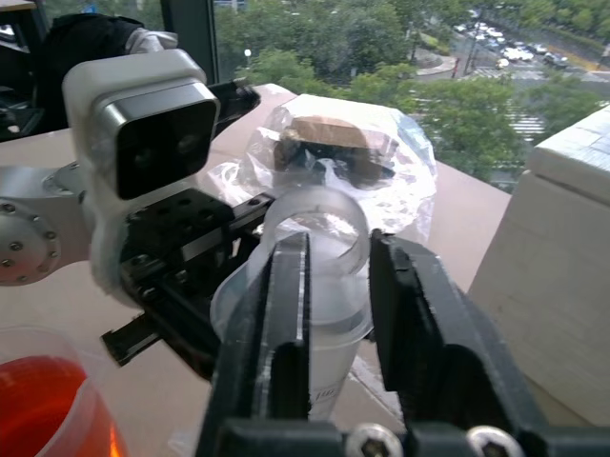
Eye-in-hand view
Relative to the camera, is point (111,287) nearer than point (559,330)? Reply YES or NO. Answer: YES
So how far is point (607,128) from point (111,287)? Give it in cm. Round it. Answer: 31 cm
Can you estimate how far point (136,89) is from point (559,330)? Give it in cm. Round it. Answer: 30 cm
how far away is point (397,389) from the camera in this shot
Give it in cm. Round it. Answer: 8 cm
